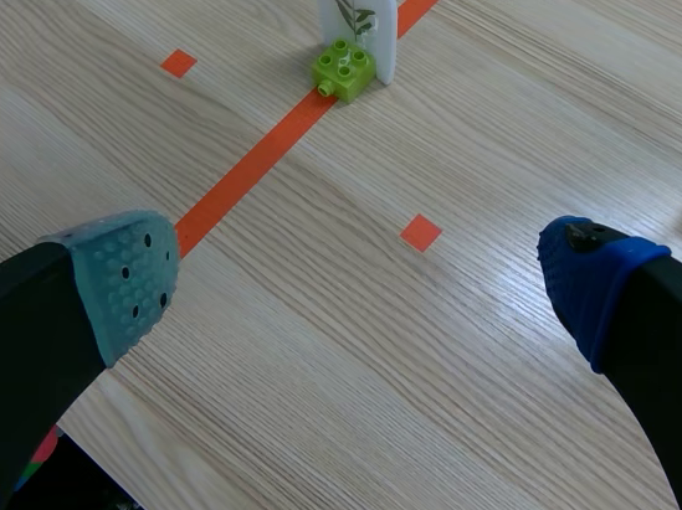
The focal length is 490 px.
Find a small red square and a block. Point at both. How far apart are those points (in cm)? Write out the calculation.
Small red square: pixel (419, 235), depth ≈ 32.0 cm
Block: pixel (344, 67), depth ≈ 34.0 cm
Gap across the image ≈ 12.8 cm
Depth gap = 34.0 − 32.0 = 2.0 cm
Distance = √(gap across the image² + depth gap²) = √(12.8² + 2.0²) = 13.0 cm
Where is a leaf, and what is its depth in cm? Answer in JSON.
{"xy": [344, 13], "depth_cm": 31.8}
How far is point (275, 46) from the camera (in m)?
0.372
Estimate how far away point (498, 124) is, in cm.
35.9
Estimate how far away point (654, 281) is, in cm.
8.2
